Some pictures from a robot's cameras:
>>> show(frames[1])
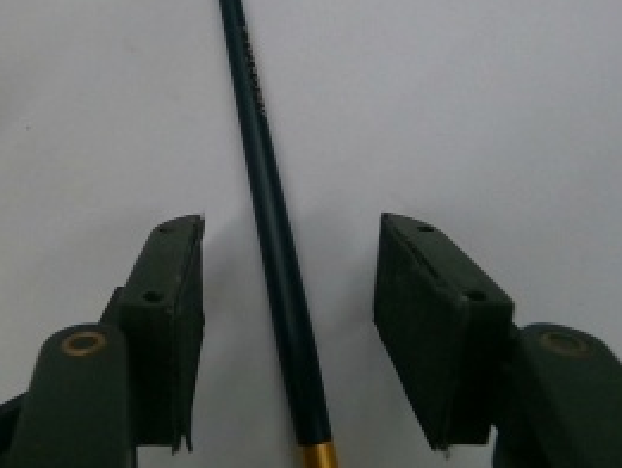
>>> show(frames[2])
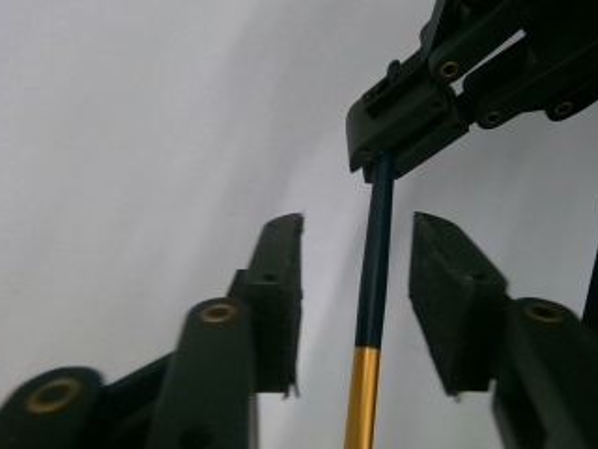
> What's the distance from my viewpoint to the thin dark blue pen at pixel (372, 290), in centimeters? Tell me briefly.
Roughly 10.5 centimetres.
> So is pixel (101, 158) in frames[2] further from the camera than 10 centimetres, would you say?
yes
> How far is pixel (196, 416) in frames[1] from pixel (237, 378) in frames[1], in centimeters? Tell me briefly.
I'd say 1.2 centimetres.
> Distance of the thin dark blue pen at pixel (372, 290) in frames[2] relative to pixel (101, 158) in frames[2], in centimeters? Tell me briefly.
They're about 16.9 centimetres apart.
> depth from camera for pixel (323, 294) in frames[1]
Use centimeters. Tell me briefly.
Roughly 11.8 centimetres from the viewpoint.
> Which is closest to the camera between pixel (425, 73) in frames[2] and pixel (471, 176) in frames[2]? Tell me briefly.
It looks like pixel (425, 73) in frames[2] is nearer.
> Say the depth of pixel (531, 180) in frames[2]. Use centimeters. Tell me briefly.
Approximately 20.8 centimetres.
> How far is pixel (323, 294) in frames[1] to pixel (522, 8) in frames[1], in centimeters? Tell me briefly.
approx 8.3 centimetres
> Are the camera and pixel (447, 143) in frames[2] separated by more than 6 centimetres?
yes
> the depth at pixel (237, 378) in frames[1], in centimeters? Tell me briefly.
11.4 centimetres, roughly.
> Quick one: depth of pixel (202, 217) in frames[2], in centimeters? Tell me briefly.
It's roughly 20.4 centimetres from the lens.
